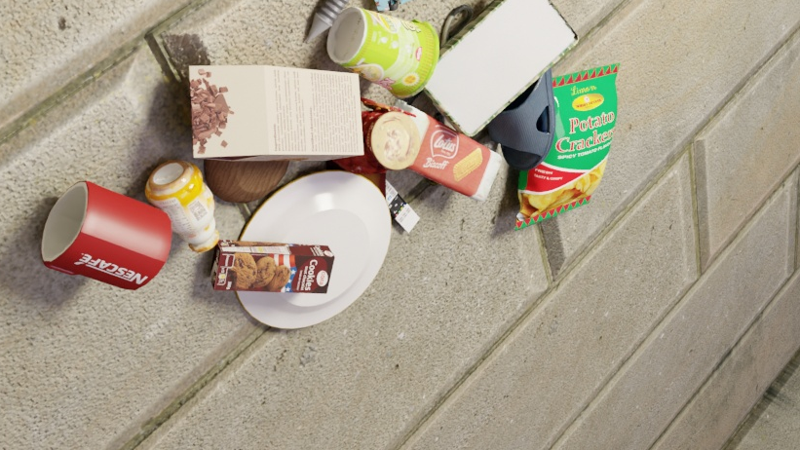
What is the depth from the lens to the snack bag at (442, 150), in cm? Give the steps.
Edge pixels: (395, 106), (502, 164)
Physical span parallel to the image plane ≈ 16.7 cm
Span in pixels = √((502 − 395)² + (164 − 106)²) = 122 px
Focal length ≈ 890 px
Distance from the camera = focal length × physical span ÷ span in pixels = 890 × 16.7 ÷ 122 = 121.8 cm
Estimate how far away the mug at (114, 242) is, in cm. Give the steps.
Edge pixels: (47, 217), (167, 257)
Physical span parallel to the image plane ≈ 12.9 cm
Span in pixels = √((167 − 47)² + (257 − 217)²) = 126 px
Distance from the camera = focal length × physical span ÷ span in pixels = 890 × 12.9 ÷ 126 = 91.1 cm
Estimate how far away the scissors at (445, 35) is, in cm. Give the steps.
Edge pixels: (467, 4), (405, 103)
Physical span parallel to the image plane ≈ 15.6 cm
Span in pixels = √((467 − 405)² + (103 − 4)²) = 117 px
Distance from the camera = focal length × physical span ÷ span in pixels = 890 × 15.6 ÷ 117 = 118.7 cm
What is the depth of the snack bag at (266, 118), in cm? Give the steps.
Edge pixels: (191, 112), (362, 112)
Physical span parallel to the image plane ≈ 18.8 cm
Span in pixels = 362 − 191 = 171 px
Distance from the camera = focal length × physical span ÷ span in pixels = 890 × 18.8 ÷ 171 = 97.8 cm
